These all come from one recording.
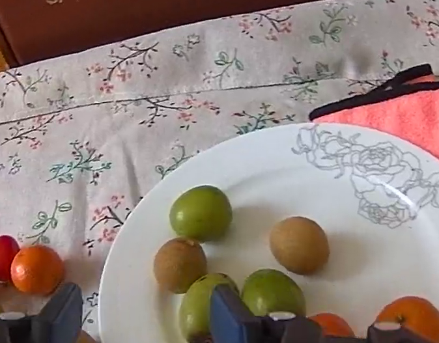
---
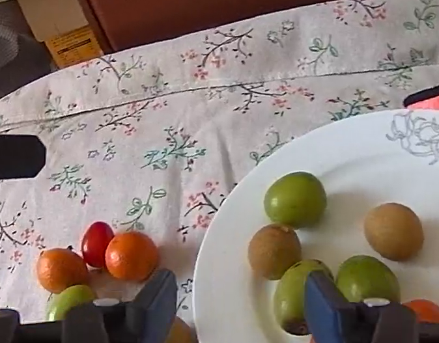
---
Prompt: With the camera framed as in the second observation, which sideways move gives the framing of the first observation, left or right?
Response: Right

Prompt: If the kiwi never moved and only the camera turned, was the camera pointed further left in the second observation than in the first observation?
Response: Yes

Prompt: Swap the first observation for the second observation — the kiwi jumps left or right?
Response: Right

